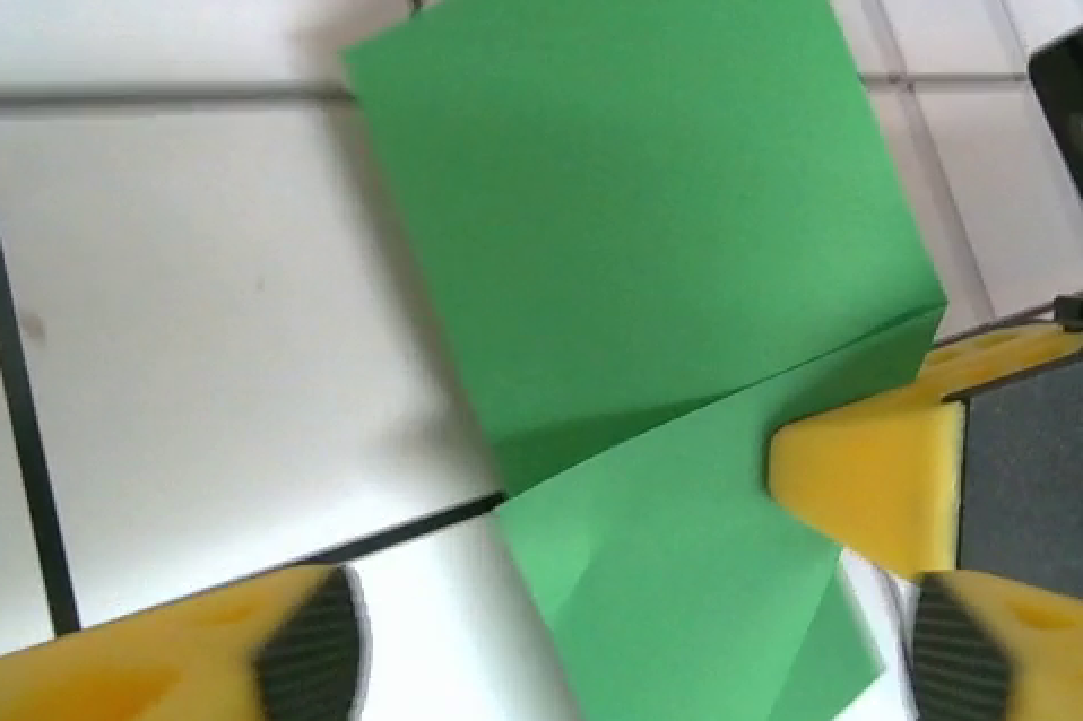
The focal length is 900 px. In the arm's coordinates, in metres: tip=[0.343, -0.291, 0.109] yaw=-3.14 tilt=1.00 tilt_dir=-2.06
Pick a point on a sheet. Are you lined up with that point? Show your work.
Sheet: at (647, 188)
Where the gripper would land if lowered vertically: (319, 621)
Gap right in the picture ≈ 0.037 m
Gap up in the picture ≈ 0.080 m
Picture right, in the arm's axes = (cos(yaw), sin(yaw)) = (cos(-3.14), sin(-3.14)) = (-1.000, -0.002)
Picture up, in the arm's axes = (-sin(yaw), cos(yaw)) = (0.002, -1.000)
Move = gap right × picture right + gap up × picture up = 0.037 × (-1.000, -0.002) + 0.080 × (0.002, -1.000) = (-0.037, -0.080) m
Target = tip + move = (0.343, -0.291) + (-0.037, -0.080) = (0.306, -0.371) m
Distance to move = √((-0.037)² + (-0.080)²) = 0.088 m
Lined up (within 0.02 m)? 0.088 ≥ 0.02, so no
